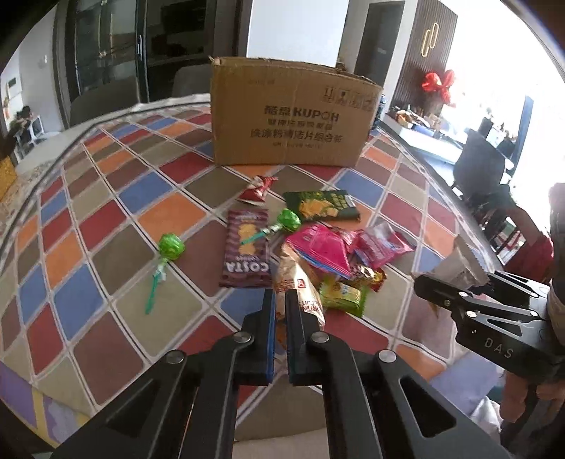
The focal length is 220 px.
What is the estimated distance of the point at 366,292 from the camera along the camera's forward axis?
0.608 feet

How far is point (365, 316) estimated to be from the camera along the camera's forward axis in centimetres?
18.0

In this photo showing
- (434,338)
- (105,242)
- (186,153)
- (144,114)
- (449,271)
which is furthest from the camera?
(144,114)

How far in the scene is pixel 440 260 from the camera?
0.234 meters

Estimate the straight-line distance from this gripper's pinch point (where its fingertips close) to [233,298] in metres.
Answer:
0.064

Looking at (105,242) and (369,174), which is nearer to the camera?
(105,242)

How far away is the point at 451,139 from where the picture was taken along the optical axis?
6.894ft

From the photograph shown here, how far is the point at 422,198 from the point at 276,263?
29.4 cm

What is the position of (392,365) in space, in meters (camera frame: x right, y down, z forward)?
(0.040, 0.044, 0.059)

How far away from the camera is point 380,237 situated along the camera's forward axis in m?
0.223

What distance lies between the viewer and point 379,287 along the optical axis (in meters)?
0.194

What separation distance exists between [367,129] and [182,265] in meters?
0.304

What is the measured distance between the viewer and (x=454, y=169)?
108.8cm

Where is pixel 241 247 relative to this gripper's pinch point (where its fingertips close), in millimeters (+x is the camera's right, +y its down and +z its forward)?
(-36, -28, 72)

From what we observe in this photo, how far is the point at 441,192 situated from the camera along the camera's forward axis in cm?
35.2

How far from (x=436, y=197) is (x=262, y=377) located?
1.408 ft

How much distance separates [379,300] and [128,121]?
69.0cm

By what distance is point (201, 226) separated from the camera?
0.224 metres

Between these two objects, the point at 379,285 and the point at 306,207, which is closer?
the point at 379,285

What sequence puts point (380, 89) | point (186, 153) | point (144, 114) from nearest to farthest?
point (380, 89) → point (186, 153) → point (144, 114)

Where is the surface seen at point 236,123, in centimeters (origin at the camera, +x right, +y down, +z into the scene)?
(-5.5, -14.7, 24.3)

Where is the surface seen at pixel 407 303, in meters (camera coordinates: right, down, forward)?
(0.132, 0.065, 0.191)

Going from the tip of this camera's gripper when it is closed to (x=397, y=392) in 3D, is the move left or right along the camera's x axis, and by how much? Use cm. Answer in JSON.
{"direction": "right", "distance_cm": 3.7}

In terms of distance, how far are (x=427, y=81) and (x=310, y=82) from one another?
106.20 inches

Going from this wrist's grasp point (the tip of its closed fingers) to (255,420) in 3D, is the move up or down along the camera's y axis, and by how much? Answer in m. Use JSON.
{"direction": "down", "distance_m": 0.093}

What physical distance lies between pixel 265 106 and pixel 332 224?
16.7 centimetres

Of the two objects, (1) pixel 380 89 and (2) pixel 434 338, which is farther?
(1) pixel 380 89
